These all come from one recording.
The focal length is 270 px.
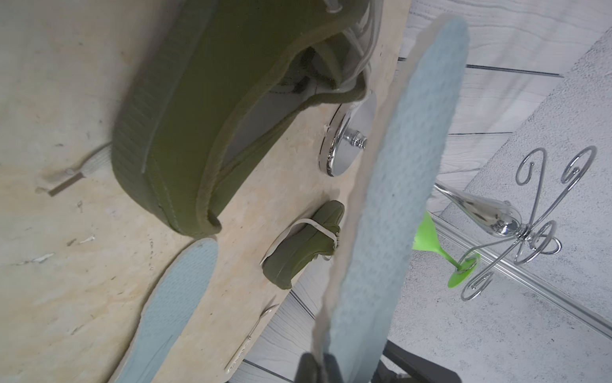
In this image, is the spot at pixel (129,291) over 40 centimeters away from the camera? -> No.
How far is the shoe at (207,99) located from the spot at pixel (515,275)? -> It's about 102.4 centimeters.
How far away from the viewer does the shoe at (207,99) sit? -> Estimated at 12.9 centimeters.
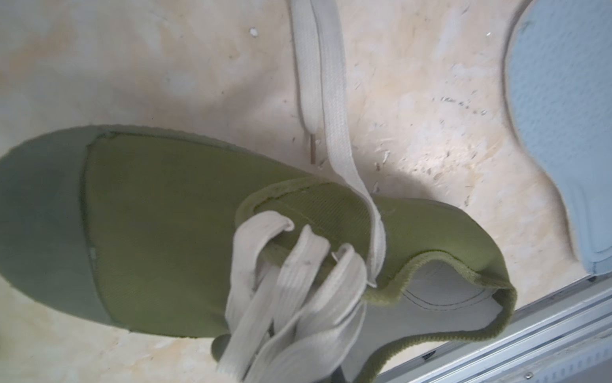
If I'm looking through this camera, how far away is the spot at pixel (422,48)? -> That's 15.4 centimeters.
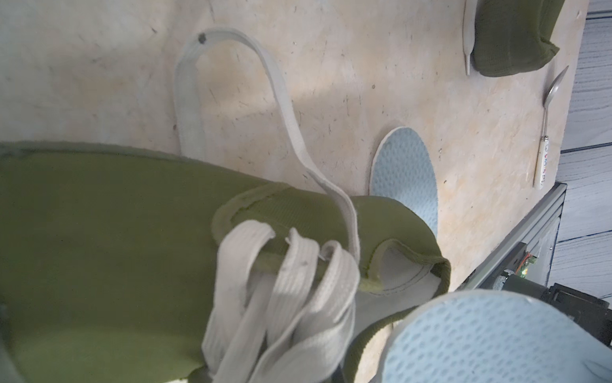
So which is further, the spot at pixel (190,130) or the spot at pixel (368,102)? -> I'd go with the spot at pixel (368,102).
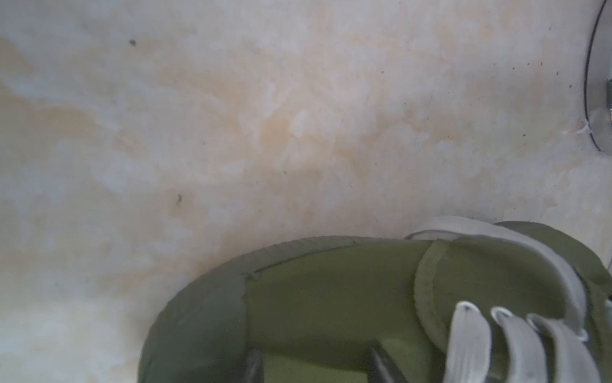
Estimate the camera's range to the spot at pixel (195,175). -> Somewhere near 11.1 centimeters.
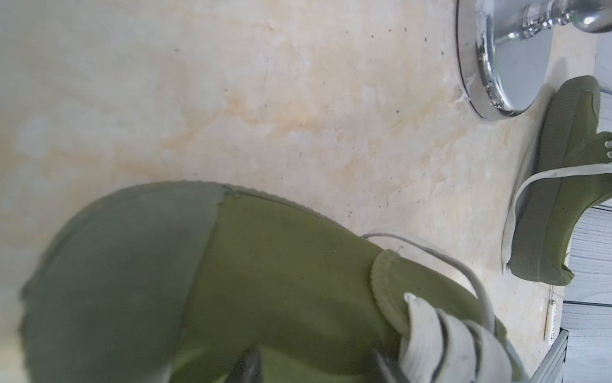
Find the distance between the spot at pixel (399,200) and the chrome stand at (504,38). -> I'd say 15.2 centimeters.
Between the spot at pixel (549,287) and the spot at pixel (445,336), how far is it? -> They're about 56.6 centimeters apart.
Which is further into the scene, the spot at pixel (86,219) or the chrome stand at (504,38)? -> Probably the chrome stand at (504,38).
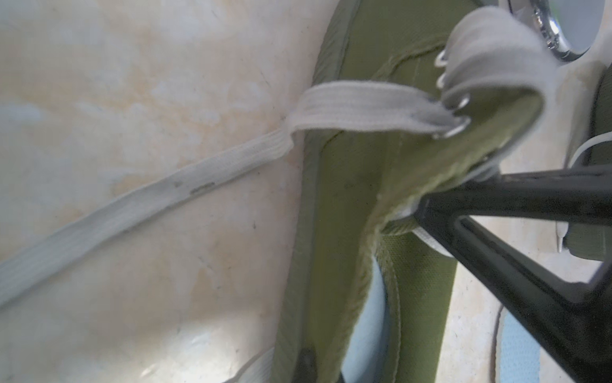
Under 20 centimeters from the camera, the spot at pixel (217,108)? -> Yes.
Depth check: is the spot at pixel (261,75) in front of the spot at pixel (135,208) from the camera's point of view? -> No.
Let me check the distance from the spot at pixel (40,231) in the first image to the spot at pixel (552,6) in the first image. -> It comes to 73.8 centimeters.
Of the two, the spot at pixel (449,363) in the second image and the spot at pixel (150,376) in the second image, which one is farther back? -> That would be the spot at pixel (449,363) in the second image.
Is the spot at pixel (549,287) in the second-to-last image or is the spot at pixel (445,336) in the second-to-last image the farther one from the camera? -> The spot at pixel (549,287) in the second-to-last image, by depth.
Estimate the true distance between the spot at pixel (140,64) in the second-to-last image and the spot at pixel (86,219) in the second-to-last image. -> The distance is about 5.5 centimeters.
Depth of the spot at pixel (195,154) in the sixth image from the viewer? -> 10.7 centimeters, roughly.
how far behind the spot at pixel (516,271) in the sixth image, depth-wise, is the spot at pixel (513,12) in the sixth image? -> Around 13.9 centimeters, I think.
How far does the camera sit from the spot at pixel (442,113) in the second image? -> Its depth is about 17.0 centimeters.
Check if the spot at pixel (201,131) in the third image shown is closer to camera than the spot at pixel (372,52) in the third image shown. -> Yes.
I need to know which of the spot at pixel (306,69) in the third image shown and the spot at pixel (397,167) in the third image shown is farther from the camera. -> I think the spot at pixel (397,167) in the third image shown.
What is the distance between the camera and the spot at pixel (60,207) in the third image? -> That's 10.3 centimeters.
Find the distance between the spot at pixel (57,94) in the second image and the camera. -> I'd say 13.8 centimeters.
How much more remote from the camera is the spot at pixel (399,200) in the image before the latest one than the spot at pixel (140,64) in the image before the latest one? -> Close to 9.6 centimeters.
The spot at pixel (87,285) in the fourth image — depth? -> The camera is 10.0 centimeters from the spot at pixel (87,285) in the fourth image.
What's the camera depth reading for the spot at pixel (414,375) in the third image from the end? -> The depth is 8.8 centimeters.
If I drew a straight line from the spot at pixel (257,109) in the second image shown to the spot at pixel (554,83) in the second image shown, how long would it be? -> Best guess: 18.9 centimeters.
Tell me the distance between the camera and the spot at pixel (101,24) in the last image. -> The camera is 9.2 centimeters from the spot at pixel (101,24) in the last image.
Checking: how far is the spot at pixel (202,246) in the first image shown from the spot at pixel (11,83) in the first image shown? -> Close to 20.3 centimeters.
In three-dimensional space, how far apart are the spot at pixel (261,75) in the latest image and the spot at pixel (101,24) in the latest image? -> roughly 5.6 centimeters
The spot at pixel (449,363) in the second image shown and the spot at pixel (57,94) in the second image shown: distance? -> The distance is about 38.0 centimeters.
